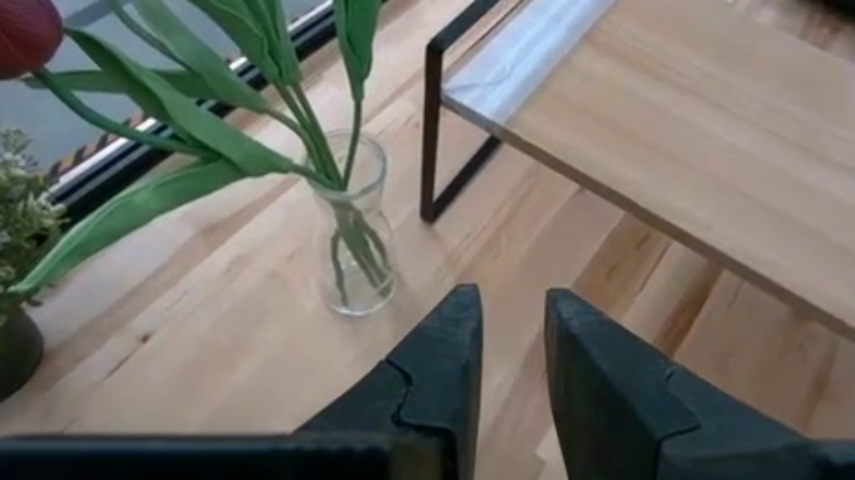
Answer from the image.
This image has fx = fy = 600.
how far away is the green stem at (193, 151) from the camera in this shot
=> 24.6 cm.
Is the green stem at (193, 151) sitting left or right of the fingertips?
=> Left.
